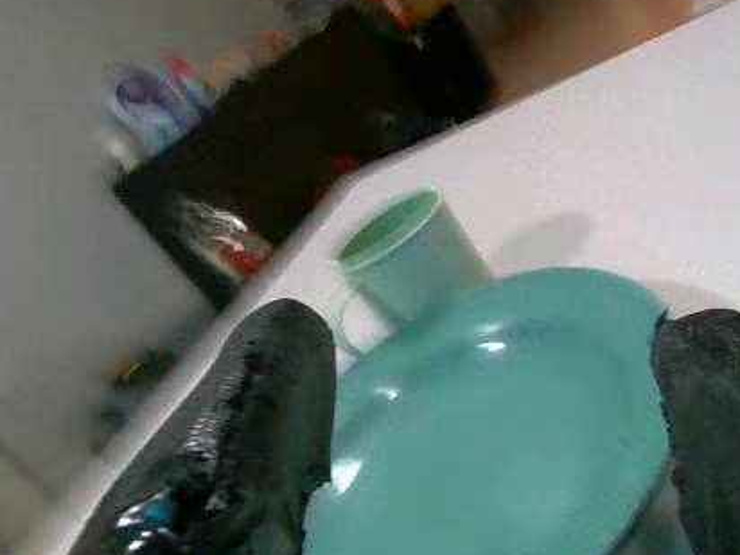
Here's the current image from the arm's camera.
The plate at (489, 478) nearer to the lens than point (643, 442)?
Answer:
No
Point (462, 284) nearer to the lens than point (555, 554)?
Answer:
No
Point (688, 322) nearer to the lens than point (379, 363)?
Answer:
Yes
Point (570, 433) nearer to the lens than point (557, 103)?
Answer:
Yes
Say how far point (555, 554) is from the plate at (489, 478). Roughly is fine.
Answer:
8 cm
